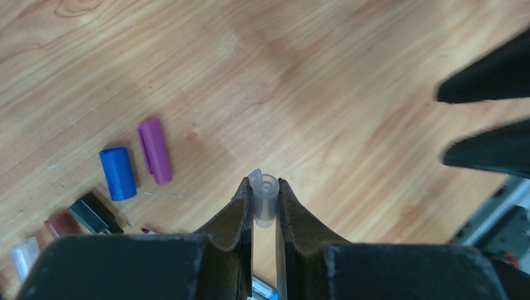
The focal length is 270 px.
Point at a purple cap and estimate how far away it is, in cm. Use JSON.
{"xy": [149, 129], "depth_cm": 16.5}
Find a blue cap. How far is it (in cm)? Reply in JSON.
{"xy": [120, 182], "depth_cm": 16.1}
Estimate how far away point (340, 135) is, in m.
0.225
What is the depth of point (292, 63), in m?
0.200
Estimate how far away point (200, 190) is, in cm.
19.3
